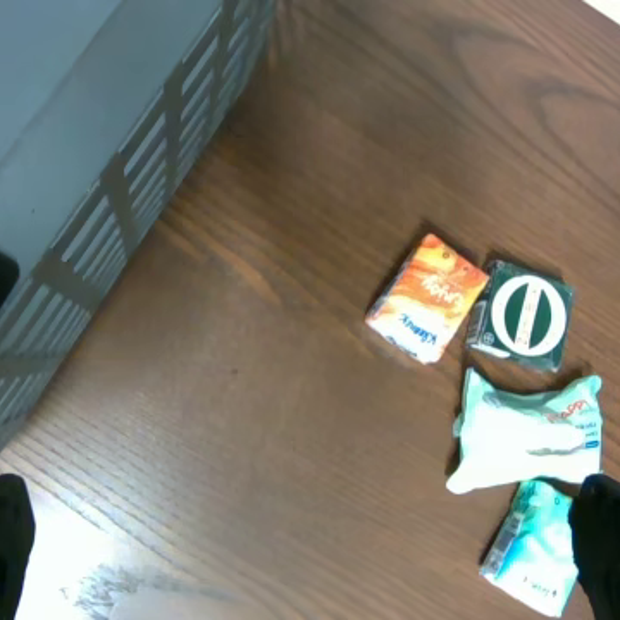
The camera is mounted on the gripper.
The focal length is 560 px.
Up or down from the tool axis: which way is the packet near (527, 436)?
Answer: Down
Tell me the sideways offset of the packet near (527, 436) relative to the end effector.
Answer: Right: 6.0 inches
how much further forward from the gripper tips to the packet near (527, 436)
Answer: 8.7 inches
